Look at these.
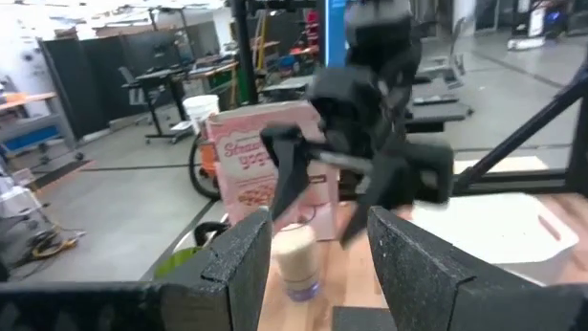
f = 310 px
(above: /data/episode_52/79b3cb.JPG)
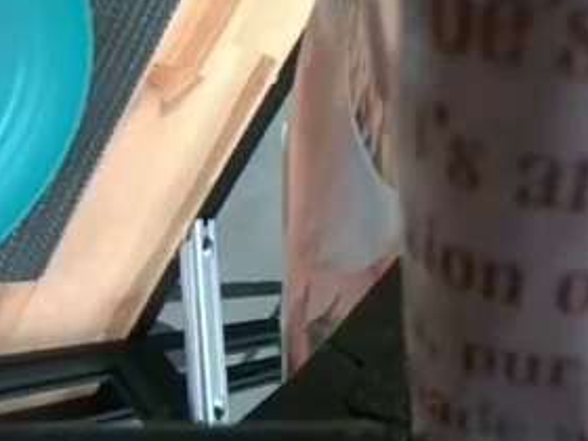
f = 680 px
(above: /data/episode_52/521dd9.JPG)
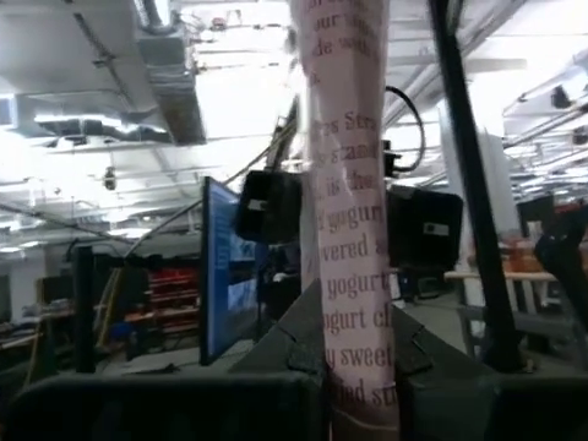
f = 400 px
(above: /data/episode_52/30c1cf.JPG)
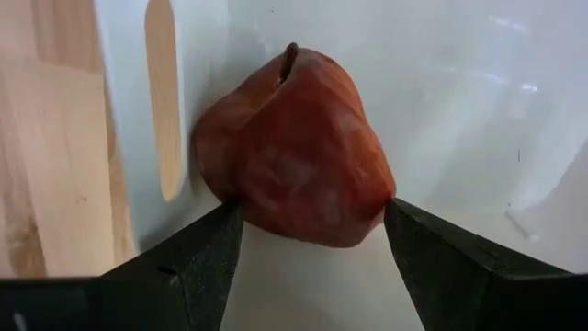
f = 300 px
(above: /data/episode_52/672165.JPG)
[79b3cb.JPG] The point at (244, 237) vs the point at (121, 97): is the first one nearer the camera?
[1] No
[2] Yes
[2]
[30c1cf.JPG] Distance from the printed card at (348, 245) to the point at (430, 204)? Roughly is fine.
0.3 m
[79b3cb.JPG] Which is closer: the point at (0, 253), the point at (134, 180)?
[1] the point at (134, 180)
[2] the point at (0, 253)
[2]
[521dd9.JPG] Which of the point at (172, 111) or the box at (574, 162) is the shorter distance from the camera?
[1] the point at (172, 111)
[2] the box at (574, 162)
[2]
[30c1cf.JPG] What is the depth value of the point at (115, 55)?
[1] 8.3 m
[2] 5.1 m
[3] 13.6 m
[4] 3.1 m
[4]
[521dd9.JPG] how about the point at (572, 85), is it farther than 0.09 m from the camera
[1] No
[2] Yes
[1]
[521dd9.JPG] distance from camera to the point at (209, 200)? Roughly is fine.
0.5 m
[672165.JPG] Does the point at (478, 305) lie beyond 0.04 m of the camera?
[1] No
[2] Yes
[2]
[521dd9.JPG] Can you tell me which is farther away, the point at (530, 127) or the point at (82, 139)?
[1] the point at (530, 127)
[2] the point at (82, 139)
[2]
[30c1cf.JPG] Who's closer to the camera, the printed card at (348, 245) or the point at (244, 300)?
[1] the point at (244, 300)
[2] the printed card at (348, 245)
[2]
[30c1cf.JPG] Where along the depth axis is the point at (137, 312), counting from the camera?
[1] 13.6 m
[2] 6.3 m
[2]
